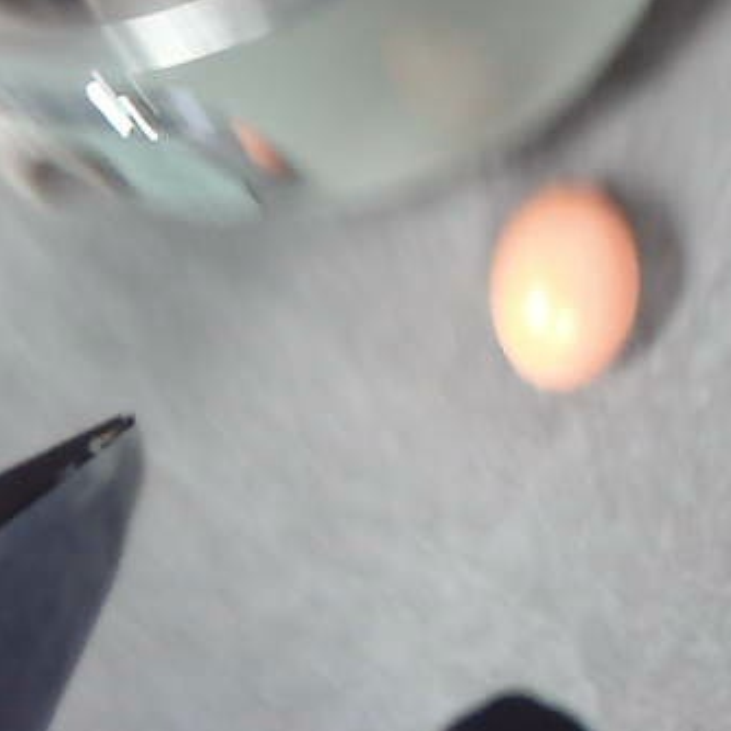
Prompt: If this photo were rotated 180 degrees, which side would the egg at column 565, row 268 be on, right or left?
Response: left

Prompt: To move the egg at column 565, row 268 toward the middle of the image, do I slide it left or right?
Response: left

